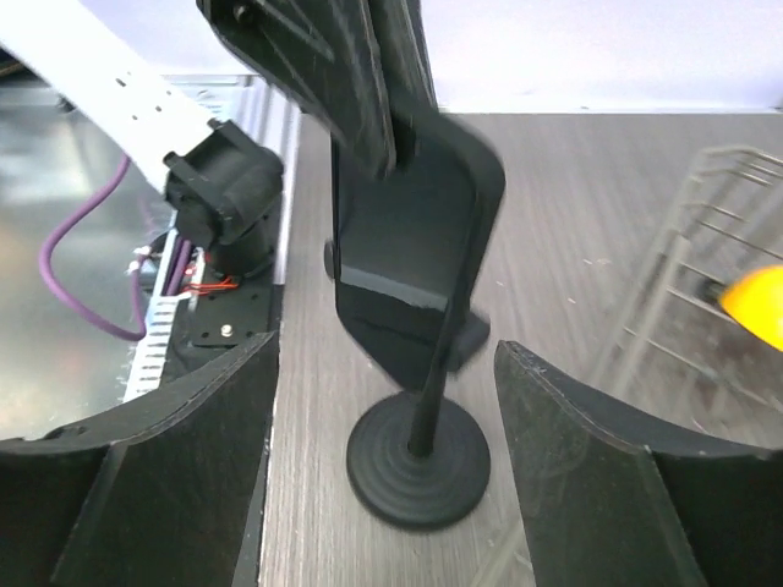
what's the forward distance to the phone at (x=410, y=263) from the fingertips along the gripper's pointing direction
0.047 meters.
